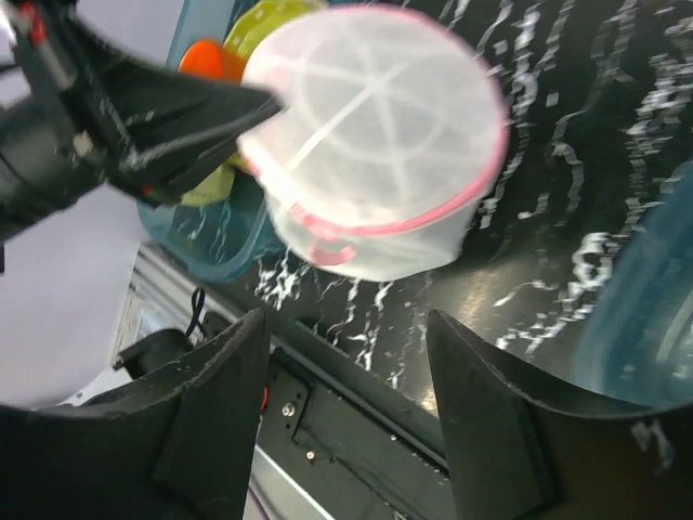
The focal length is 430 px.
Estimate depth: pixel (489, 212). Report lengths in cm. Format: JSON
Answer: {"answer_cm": 36.6}
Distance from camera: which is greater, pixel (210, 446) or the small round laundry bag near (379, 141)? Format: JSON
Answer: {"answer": "small round laundry bag near (379, 141)"}
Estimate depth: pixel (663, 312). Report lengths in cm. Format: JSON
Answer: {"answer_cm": 29.3}
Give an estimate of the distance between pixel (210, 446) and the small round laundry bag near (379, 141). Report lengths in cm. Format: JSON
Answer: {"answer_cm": 18.2}
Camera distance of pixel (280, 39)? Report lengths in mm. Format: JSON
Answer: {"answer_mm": 240}
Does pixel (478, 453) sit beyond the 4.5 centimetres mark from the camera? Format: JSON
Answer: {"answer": true}
